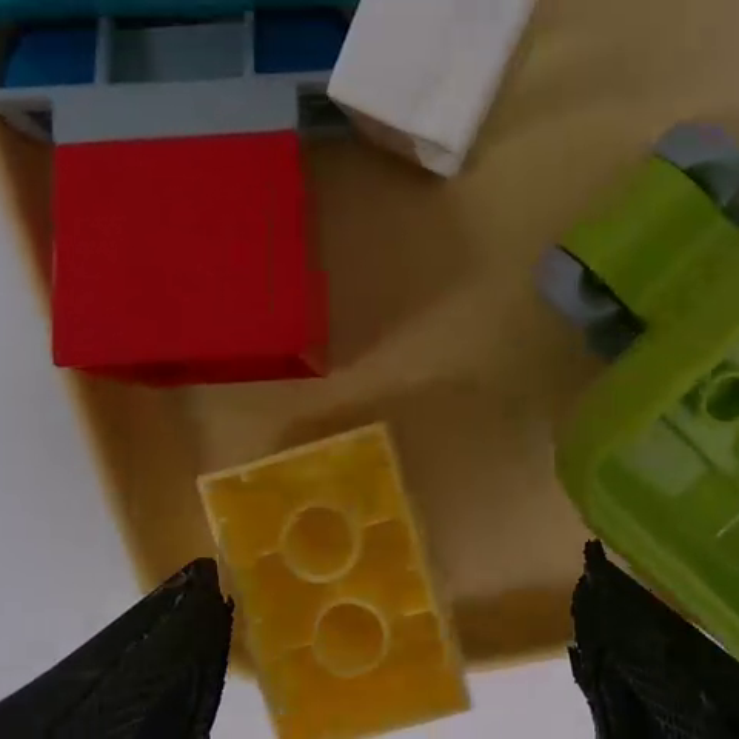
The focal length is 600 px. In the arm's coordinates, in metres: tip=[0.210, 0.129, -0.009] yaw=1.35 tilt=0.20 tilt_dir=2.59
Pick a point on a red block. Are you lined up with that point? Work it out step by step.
Red block: at (180, 253)
Going straight down, the gripper lands at: (395, 593)
Error right in the image: about -0.027 m
Error up in the image: about 0.053 m
Image right, in the arm's axes = (cos(yaw), sin(yaw)) = (cos(1.35), sin(1.35)) = (0.219, 0.976)
Image up, in the arm's axes = (-sin(yaw), cos(yaw)) = (-0.976, 0.219)
Move = error right * image right + error up * image up = -0.027 * (0.219, 0.976) + 0.053 * (-0.976, 0.219) = (-0.058, -0.015) m
Goal = tip + move = (0.210, 0.129) + (-0.058, -0.015) = (0.152, 0.114) m
Length of the move = sqrt((-0.058)^2 + (-0.015)^2) = 0.060 m
Lined up (within 0.02 m)? 0.060 >= 0.02, so no
